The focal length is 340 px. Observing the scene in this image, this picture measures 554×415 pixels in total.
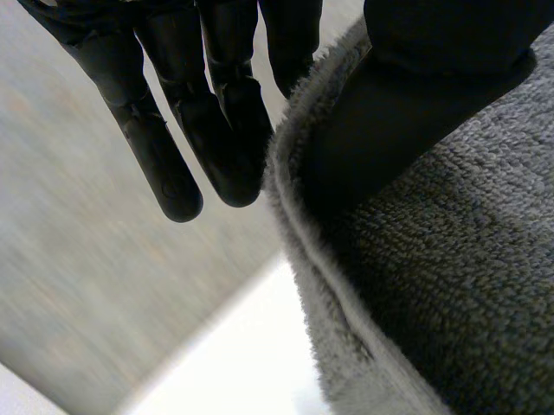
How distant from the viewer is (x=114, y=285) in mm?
525

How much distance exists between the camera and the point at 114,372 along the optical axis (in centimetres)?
53.3

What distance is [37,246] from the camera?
49.2 centimetres

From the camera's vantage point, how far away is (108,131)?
509mm

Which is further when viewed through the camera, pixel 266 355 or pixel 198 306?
pixel 198 306

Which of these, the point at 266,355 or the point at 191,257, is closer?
the point at 266,355

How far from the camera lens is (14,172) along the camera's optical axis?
0.48 meters

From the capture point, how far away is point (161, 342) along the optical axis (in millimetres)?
550

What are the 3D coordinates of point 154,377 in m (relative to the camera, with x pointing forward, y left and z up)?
(0.550, 0.201, -0.273)

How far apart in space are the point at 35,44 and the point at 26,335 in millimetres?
422

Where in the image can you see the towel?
[450, 286]

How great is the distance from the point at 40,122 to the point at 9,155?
0.204 feet

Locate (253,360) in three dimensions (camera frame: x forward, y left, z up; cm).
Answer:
(43.6, 3.2, -19.3)

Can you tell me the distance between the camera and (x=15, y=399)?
469 millimetres

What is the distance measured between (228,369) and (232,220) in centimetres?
22.9

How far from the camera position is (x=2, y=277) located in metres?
0.48

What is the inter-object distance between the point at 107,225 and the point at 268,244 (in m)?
0.26
